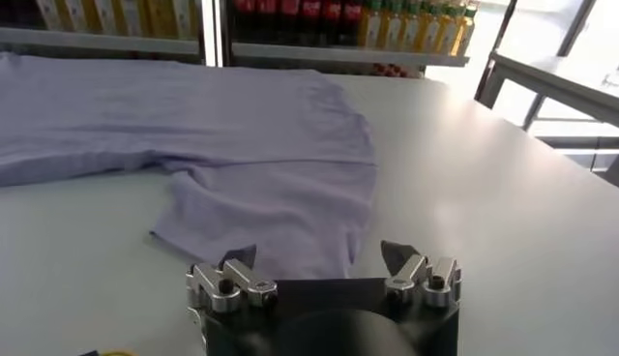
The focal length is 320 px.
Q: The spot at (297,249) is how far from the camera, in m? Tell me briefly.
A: The spot at (297,249) sits 0.242 m from the camera.
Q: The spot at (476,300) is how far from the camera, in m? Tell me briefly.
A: The spot at (476,300) sits 0.224 m from the camera.
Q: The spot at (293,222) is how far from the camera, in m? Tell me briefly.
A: The spot at (293,222) sits 0.265 m from the camera.
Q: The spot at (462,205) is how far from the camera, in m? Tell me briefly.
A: The spot at (462,205) sits 0.315 m from the camera.
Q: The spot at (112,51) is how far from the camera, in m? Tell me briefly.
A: The spot at (112,51) sits 1.131 m from the camera.
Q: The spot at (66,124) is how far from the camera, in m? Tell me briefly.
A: The spot at (66,124) sits 0.356 m from the camera.
